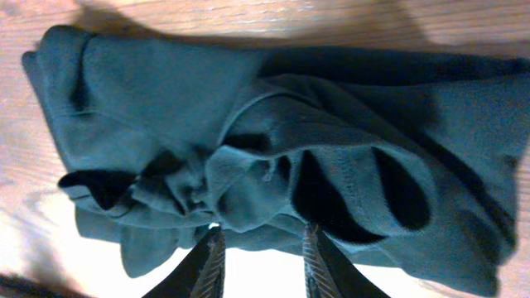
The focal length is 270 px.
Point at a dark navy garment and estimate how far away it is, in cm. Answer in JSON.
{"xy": [359, 141], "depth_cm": 11.2}
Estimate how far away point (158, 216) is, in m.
0.212
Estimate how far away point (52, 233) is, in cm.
35.3
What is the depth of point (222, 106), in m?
0.185
